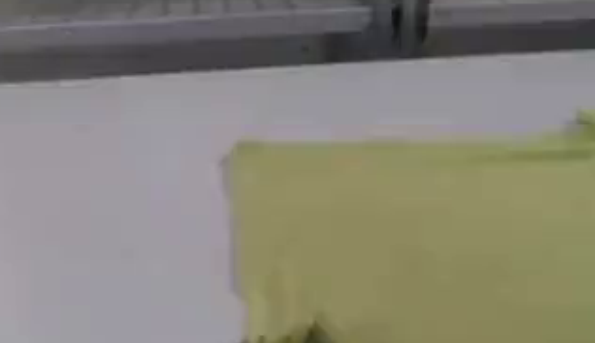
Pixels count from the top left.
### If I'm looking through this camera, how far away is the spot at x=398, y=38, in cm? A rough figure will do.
Roughly 103 centimetres

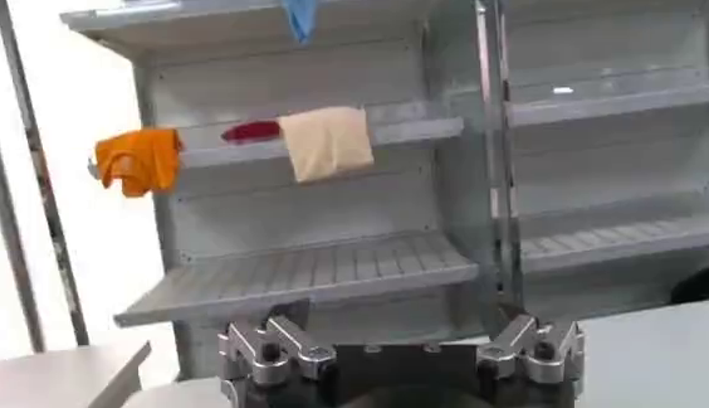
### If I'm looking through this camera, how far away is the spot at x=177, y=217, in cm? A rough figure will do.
Roughly 136 centimetres

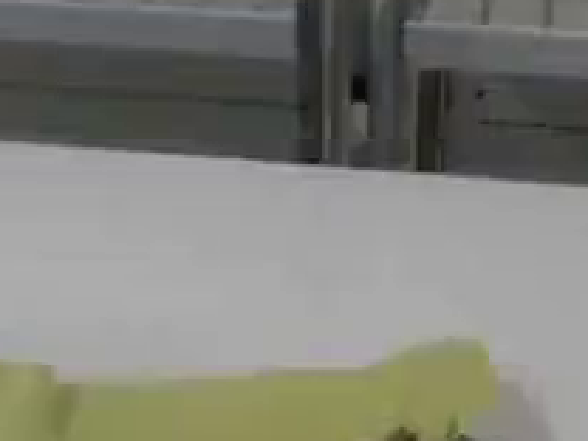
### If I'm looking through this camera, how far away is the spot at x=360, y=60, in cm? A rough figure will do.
Roughly 74 centimetres

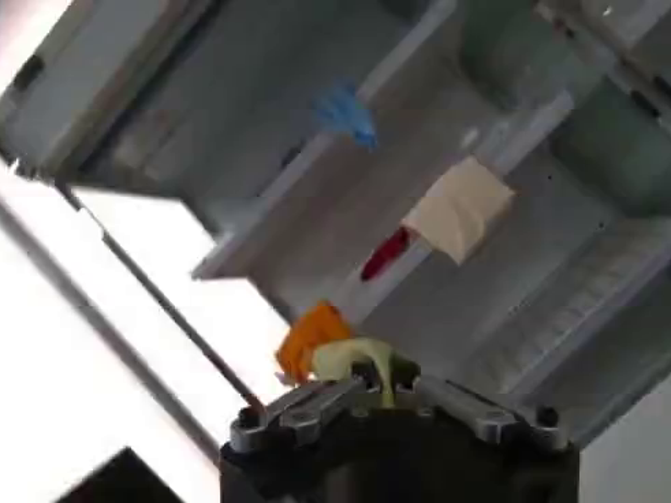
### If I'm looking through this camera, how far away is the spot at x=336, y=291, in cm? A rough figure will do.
Roughly 140 centimetres

